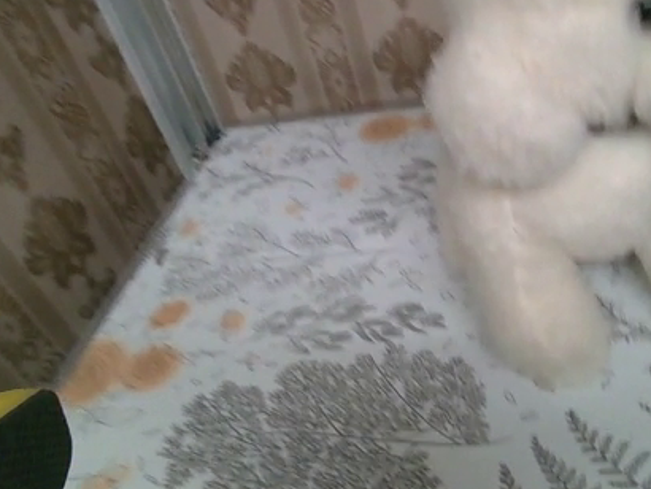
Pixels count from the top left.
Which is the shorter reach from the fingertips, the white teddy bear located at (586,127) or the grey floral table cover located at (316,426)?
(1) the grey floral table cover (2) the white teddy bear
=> (2)
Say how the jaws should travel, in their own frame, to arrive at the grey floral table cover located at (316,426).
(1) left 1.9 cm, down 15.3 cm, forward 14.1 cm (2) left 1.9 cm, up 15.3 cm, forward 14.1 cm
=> (1)
